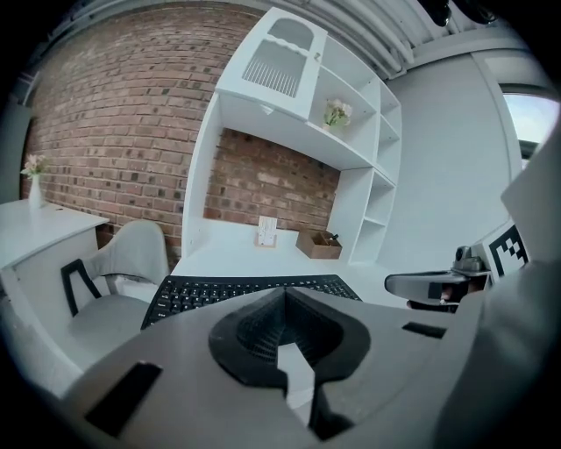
Estimate depth: pixel (301, 236). Answer in cm. A rough figure will do.
Answer:
71 cm
Which is further into the scene, pixel (259, 102) or pixel (357, 168)?
Answer:
pixel (357, 168)
How far does pixel (303, 213) lie from the point of view of this shot (cm)? A rough figure will do.
Answer:
82 cm
In this image, which is closer: pixel (392, 238) or pixel (166, 245)?
Answer:
pixel (166, 245)
Find the distance between pixel (360, 167) and the camera. Answer in cm. A rough figure will do.
Answer:
60 cm
